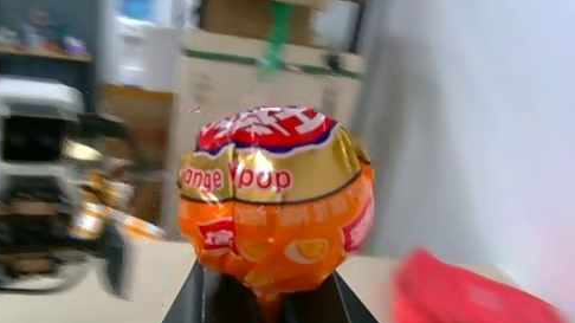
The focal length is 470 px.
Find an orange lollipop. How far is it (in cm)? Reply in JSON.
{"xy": [278, 200], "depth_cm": 6.2}
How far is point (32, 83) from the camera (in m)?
0.276
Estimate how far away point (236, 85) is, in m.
0.935
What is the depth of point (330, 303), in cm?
6.9
